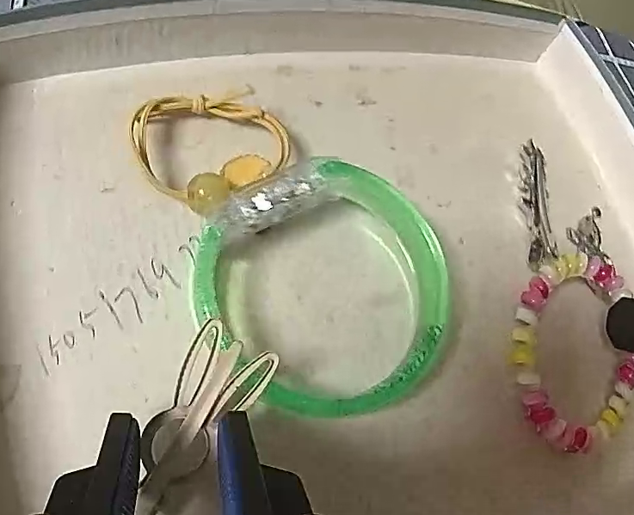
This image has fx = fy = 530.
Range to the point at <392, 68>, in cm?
22.0
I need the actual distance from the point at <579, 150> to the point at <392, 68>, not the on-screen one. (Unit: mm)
104
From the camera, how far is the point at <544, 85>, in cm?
25.5
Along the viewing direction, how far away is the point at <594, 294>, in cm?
19.7
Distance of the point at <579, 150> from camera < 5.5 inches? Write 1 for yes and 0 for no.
0
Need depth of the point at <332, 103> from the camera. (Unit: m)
0.199
